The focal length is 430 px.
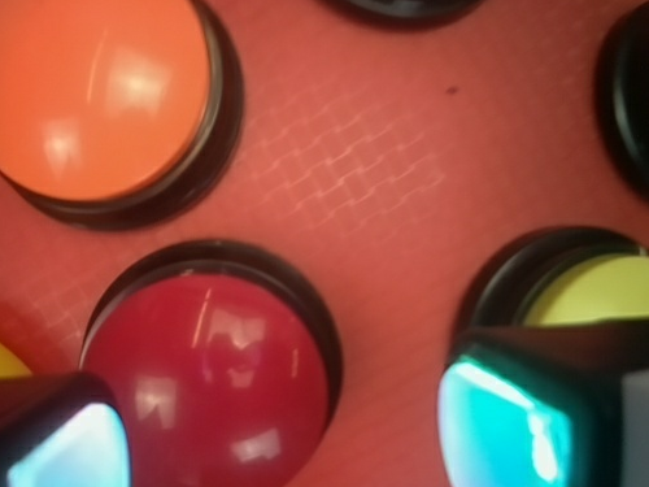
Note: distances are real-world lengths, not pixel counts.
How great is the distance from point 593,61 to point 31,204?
0.212 meters

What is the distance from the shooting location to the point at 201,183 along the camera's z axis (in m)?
0.132

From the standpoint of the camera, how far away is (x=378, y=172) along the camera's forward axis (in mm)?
152

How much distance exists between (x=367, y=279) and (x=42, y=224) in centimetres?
11.6

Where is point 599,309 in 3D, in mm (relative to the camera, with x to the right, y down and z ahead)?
(81, 19, 128)

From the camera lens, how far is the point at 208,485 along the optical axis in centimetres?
11.3

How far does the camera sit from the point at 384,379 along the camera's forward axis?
155 mm

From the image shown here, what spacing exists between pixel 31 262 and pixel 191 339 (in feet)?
0.247

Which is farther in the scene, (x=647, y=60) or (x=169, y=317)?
(x=647, y=60)

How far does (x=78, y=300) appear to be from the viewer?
0.142m

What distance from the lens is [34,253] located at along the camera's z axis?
139mm

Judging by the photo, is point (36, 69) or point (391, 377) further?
point (391, 377)

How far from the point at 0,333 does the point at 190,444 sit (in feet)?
0.285

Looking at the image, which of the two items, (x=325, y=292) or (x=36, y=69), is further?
(x=325, y=292)

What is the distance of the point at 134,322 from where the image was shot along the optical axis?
0.111 metres

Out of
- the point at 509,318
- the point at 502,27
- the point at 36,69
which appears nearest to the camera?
the point at 36,69

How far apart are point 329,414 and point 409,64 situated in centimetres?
12.1

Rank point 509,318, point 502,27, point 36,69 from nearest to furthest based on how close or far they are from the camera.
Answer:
point 36,69
point 509,318
point 502,27

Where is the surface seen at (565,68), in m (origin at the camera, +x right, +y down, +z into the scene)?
(0.090, -0.065, 0.159)

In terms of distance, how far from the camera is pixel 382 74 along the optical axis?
0.151m

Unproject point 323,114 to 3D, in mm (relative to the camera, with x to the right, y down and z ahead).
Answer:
(0, -45, 149)

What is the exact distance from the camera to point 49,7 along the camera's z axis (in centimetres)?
10.5

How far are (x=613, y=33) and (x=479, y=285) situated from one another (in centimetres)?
11.1
